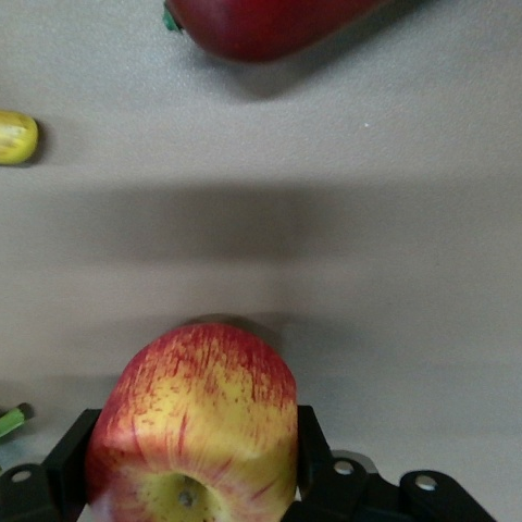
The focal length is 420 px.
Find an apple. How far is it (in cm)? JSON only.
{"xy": [194, 439], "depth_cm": 11.5}
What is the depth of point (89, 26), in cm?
13.4
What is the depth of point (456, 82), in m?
0.133
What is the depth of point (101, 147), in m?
0.147
